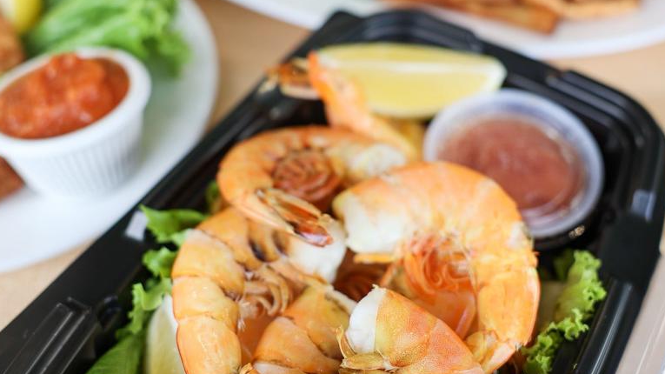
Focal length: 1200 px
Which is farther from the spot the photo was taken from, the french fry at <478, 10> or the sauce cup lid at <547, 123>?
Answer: the french fry
